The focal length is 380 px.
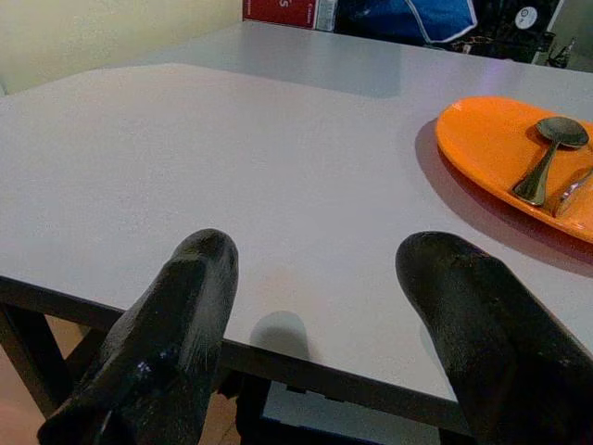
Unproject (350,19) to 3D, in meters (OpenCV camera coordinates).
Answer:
(0.116, -0.423, 0.789)

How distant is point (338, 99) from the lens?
37.2cm

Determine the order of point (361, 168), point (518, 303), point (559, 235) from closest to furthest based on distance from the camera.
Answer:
point (518, 303) < point (559, 235) < point (361, 168)

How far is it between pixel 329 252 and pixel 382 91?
288 millimetres

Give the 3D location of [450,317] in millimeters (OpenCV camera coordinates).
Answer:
(33, 21, 79)

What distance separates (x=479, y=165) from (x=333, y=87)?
197 mm

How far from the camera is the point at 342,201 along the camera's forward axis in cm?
21.9

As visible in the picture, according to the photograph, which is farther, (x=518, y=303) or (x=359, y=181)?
(x=359, y=181)

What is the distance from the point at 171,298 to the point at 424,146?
0.881 feet

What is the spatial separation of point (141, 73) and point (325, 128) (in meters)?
0.209

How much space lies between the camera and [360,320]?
0.149 metres

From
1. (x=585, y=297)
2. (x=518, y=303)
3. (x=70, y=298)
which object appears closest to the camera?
(x=518, y=303)

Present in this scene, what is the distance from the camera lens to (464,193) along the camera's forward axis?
0.238 meters

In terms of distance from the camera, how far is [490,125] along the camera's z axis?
1.077 ft

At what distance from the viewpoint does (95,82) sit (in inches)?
13.60

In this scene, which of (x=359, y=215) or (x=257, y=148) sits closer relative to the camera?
(x=359, y=215)

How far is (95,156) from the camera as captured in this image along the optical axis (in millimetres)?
235

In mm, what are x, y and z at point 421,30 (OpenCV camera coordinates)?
(261, -393, 776)

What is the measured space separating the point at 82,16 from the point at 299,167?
332 mm

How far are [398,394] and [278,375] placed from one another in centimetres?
4.4

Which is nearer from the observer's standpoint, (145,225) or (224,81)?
(145,225)

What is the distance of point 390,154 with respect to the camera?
0.278 metres

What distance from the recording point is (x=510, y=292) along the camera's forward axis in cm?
6.8
